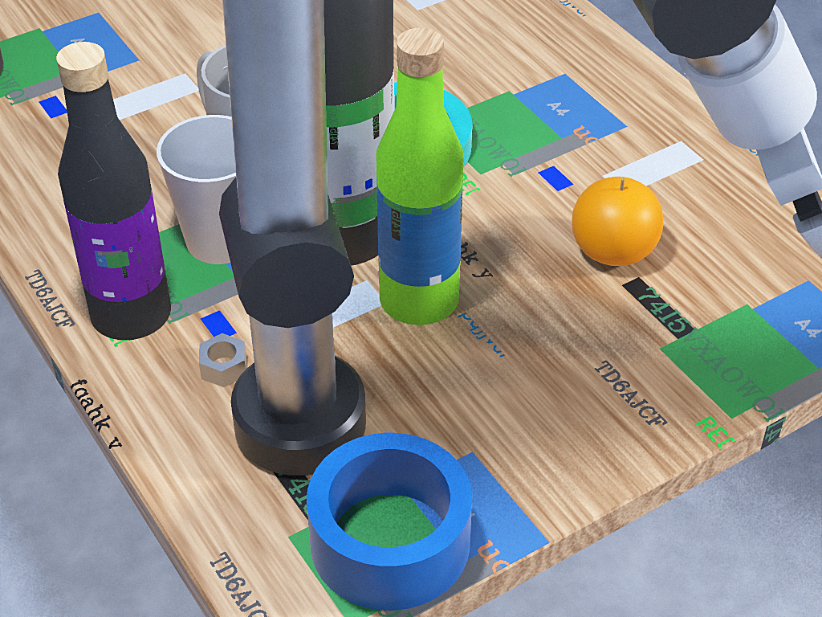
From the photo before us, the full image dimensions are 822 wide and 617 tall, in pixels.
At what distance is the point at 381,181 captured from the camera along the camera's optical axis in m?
1.007

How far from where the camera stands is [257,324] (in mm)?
918

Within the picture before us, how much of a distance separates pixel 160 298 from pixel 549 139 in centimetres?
36.8

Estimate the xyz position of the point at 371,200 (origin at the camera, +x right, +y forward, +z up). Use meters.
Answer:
(-0.029, 1.092, 0.080)

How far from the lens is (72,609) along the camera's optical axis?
1616 millimetres

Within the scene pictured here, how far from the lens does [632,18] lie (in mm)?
2399

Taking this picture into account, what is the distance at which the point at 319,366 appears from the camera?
0.945m

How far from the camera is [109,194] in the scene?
97.7cm

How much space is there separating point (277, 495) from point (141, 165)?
23.9 cm

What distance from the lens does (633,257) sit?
110.0 cm

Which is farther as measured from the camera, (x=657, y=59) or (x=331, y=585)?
(x=657, y=59)

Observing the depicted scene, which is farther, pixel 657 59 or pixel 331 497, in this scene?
pixel 657 59

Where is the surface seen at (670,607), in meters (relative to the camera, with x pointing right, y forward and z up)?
(0.285, 1.617, -0.328)

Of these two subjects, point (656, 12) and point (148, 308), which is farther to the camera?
point (148, 308)

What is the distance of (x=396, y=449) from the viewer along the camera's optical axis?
94.3 cm

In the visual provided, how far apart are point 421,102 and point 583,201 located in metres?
0.198

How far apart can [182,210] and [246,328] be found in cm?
10.1
